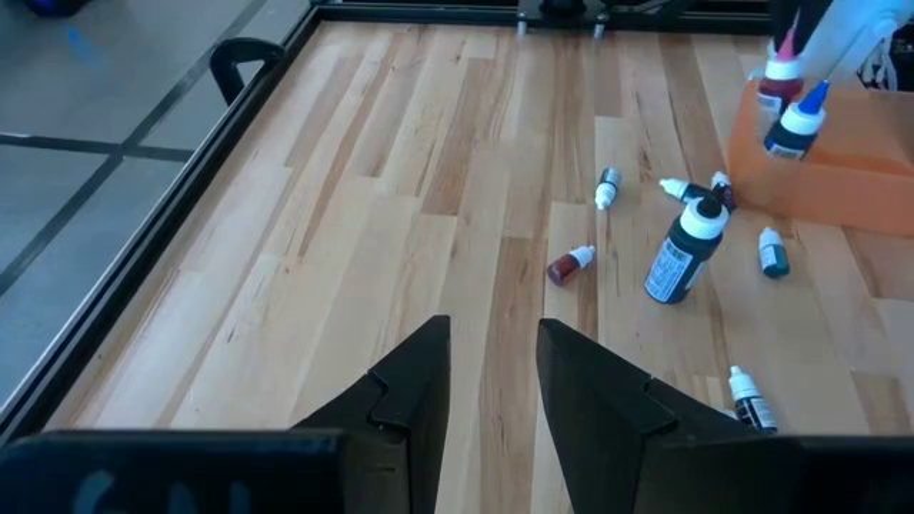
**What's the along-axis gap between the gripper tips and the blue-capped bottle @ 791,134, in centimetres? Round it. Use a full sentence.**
For the fingertips to be even with the blue-capped bottle @ 791,134, the arm must advance 29 cm.

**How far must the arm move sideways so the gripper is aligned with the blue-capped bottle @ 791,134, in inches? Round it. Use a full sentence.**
For the fingers to line up with the blue-capped bottle @ 791,134, the hand should shift 10 in right.

